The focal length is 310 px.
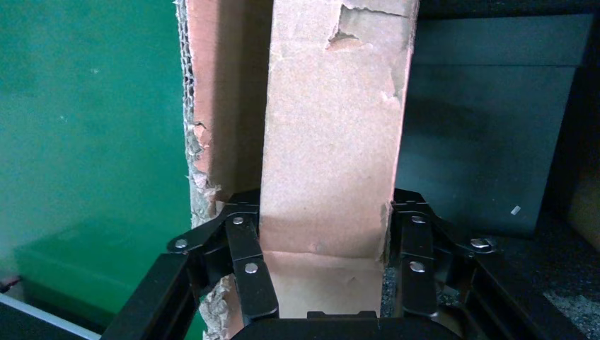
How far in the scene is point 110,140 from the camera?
44.9 cm

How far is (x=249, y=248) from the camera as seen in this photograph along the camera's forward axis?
0.108 metres

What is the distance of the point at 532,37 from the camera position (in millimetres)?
258

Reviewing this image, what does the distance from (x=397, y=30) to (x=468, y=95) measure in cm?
21.2

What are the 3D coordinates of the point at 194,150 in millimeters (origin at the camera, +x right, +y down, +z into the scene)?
(-45, -10, 129)

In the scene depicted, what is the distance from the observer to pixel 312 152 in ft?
0.405

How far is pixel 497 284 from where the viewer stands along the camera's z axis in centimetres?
9.3

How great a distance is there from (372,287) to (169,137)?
36.6 centimetres

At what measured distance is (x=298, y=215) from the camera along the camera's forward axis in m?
0.128

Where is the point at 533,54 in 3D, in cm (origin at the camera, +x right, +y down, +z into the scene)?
(19.9, -10.2, 26.1)

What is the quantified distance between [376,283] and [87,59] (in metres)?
0.491

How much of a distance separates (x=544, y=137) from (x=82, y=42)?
22.28 inches

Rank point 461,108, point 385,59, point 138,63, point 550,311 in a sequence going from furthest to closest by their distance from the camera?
point 138,63 → point 461,108 → point 385,59 → point 550,311

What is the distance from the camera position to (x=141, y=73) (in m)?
0.405

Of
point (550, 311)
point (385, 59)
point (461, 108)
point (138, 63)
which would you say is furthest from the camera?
point (138, 63)

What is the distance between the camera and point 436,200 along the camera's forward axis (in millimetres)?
319

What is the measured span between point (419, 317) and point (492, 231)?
0.283 m

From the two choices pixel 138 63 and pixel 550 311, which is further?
pixel 138 63

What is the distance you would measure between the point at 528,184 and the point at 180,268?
0.321 m

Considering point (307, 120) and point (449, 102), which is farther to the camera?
point (449, 102)

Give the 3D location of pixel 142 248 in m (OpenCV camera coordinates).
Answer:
(-0.248, 0.118, 0.480)

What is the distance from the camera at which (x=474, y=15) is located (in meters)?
0.262
